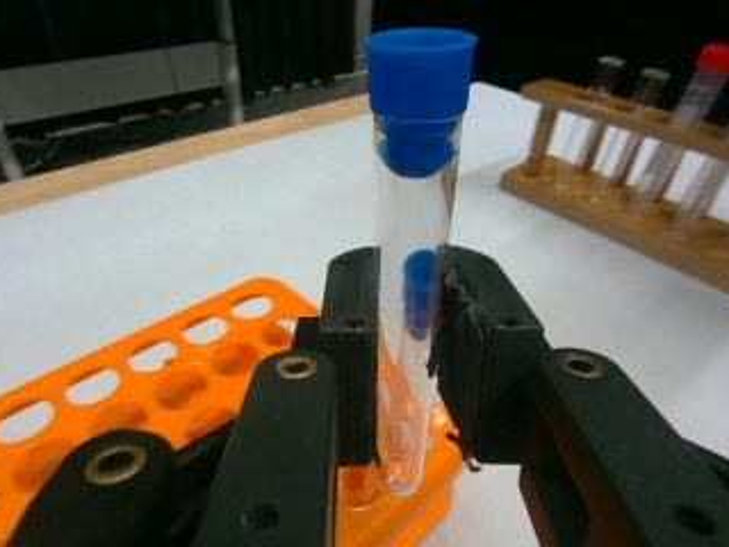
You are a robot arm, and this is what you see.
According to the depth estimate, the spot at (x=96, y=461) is 5.8 cm from the camera.
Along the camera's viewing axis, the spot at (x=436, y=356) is 9.2 cm out.
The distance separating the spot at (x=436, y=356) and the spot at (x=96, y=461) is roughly 5.7 cm.
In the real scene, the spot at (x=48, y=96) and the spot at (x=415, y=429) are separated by 176.3 cm, point to point.
